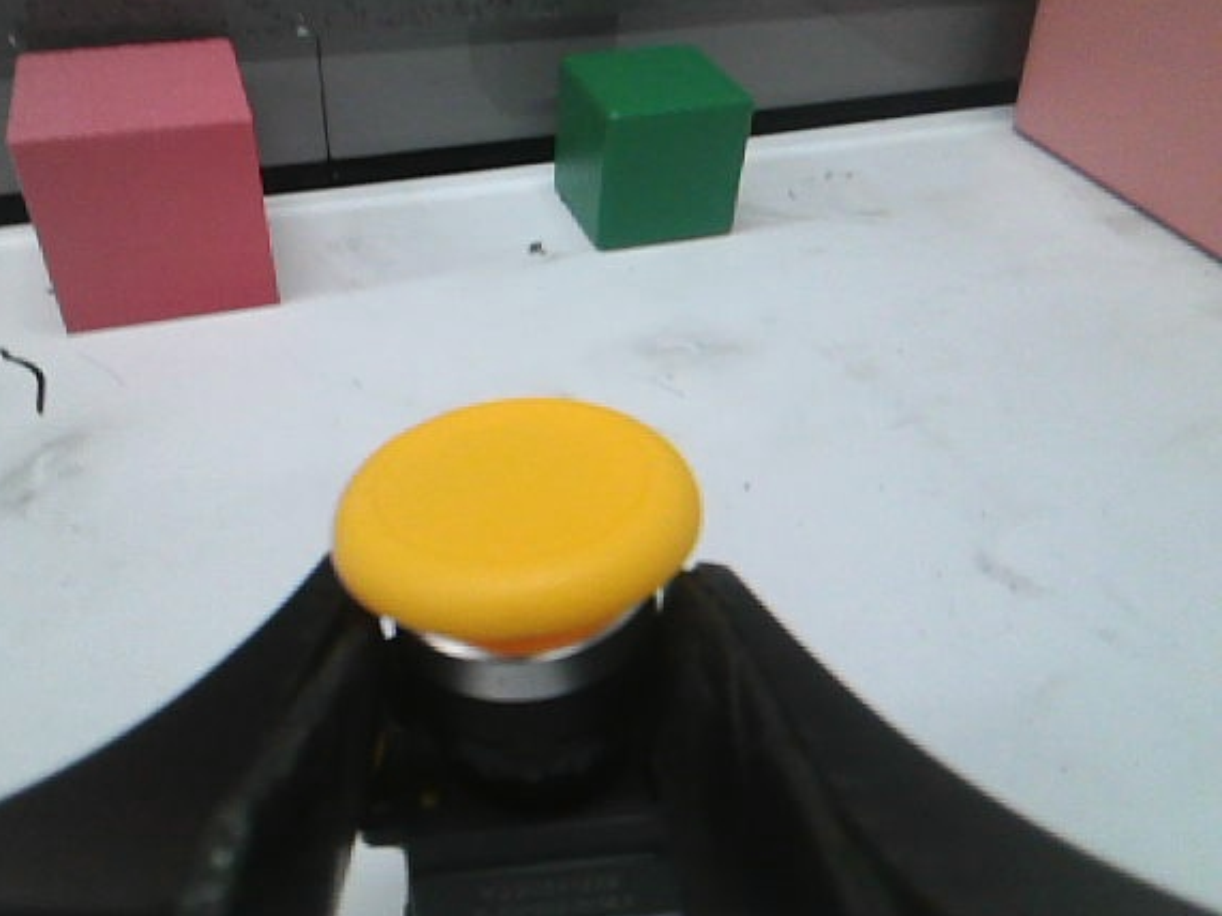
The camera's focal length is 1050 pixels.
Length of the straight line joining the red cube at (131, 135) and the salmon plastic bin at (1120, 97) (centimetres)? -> 32.4
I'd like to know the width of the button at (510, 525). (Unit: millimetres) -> 36
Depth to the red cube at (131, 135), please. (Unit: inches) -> 10.5
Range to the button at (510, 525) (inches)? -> 4.0
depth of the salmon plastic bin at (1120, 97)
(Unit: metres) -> 0.368
